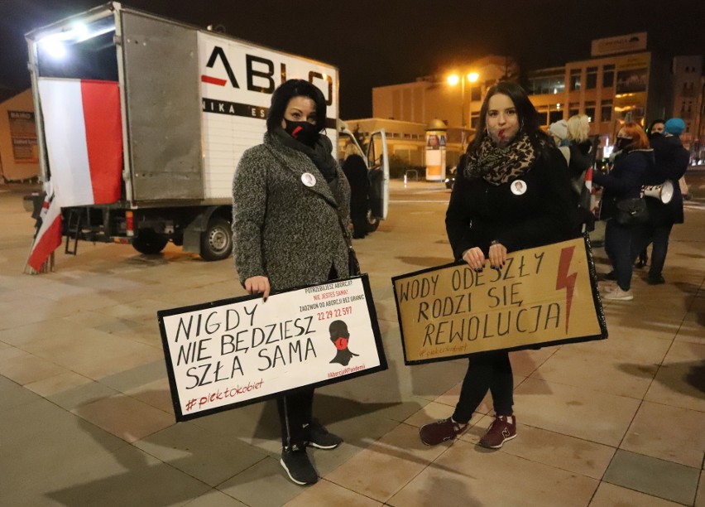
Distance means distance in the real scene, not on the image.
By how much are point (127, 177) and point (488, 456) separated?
20.0ft

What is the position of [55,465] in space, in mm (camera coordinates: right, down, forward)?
(-1591, 1135, 2834)

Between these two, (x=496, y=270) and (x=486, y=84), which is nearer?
(x=496, y=270)

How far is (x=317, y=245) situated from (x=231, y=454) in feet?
4.20

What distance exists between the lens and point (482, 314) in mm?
2703

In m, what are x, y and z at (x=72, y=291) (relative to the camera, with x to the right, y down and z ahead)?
(-3.60, 0.48, 6.81)

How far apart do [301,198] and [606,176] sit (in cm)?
433

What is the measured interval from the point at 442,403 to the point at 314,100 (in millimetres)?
2107

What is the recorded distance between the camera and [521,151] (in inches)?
99.1

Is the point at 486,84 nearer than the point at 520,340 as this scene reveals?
No

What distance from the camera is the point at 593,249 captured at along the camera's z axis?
8.67 m

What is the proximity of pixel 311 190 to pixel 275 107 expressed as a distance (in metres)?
0.45

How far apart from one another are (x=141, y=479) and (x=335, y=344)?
1206 mm

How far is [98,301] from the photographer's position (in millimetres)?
6305

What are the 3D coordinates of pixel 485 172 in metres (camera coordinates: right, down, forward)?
(0.65, -0.39, 2.59)

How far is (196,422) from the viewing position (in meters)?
3.32

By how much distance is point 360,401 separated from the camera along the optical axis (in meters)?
3.56

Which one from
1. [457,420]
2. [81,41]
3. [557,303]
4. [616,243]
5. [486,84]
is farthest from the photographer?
[486,84]

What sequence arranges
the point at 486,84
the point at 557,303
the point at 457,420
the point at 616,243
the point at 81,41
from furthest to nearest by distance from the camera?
the point at 486,84 > the point at 81,41 > the point at 616,243 > the point at 457,420 > the point at 557,303

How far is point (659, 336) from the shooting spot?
15.3 ft

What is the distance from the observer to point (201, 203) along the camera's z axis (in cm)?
812

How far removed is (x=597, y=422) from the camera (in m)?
3.16
